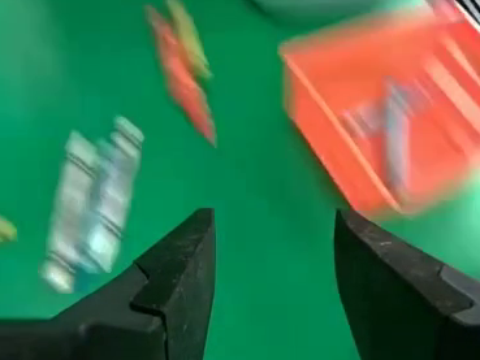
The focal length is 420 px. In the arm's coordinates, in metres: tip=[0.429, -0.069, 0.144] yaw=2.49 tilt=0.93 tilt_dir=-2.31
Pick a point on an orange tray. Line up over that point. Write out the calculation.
Orange tray: pixel (416, 99)
Going straight down, the gripper lands at: (232, 334)
Offset right in the image ≈ 0.140 m
Offset up in the image ≈ 0.172 m
Image right, in the arm's axes = (cos(yaw), sin(yaw)) = (cos(2.49), sin(2.49)) = (-0.795, 0.606)
Image up, in the arm's axes = (-sin(yaw), cos(yaw)) = (-0.606, -0.795)
Move = offset right × image right + offset up × image up = 0.140 × (-0.795, 0.606) + 0.172 × (-0.606, -0.795) = (-0.216, -0.052) m
Target = tip + move = (0.429, -0.069) + (-0.216, -0.052) = (0.213, -0.121) m
Distance to move = √((-0.216)² + (-0.052)²) = 0.222 m
Lined up already (within 0.02 m)? 0.222 ≥ 0.02, so no
